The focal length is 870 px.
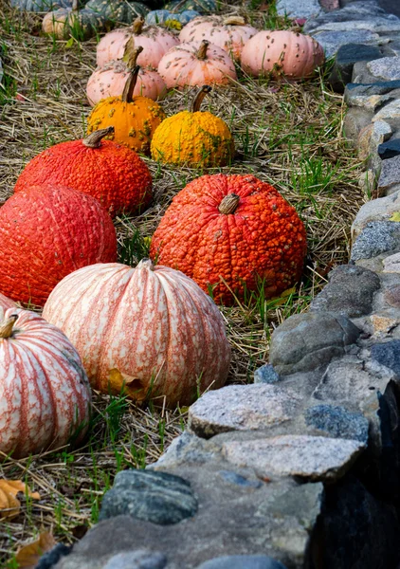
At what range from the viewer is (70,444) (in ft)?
9.41

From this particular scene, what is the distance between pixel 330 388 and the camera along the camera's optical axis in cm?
274

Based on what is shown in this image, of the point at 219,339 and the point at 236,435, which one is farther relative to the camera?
the point at 219,339

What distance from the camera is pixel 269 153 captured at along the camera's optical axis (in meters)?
5.62

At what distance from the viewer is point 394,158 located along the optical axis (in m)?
4.73

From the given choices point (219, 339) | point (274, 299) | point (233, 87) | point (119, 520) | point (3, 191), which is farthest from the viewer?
point (233, 87)

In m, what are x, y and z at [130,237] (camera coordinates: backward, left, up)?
(-4.56, 0.36, 0.25)

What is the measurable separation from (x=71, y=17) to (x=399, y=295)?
524 centimetres

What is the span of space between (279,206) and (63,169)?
3.82 ft

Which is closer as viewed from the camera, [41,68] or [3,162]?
[3,162]

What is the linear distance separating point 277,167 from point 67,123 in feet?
5.30

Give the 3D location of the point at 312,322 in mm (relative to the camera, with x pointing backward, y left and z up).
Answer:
(-3090, -398, -136)

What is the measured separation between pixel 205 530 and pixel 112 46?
5398mm

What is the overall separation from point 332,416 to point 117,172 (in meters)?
2.39

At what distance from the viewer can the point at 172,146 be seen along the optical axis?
5102 mm

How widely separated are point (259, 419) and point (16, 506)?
0.74m

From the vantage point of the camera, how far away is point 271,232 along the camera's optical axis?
3.96 m

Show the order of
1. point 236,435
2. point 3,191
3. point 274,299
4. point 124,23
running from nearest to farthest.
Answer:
point 236,435 < point 274,299 < point 3,191 < point 124,23

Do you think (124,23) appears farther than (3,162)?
Yes

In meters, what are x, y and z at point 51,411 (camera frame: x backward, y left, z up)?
(-2.75, 0.47, -0.40)

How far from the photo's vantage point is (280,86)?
657 cm

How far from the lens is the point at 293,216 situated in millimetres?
4074

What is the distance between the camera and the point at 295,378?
285cm
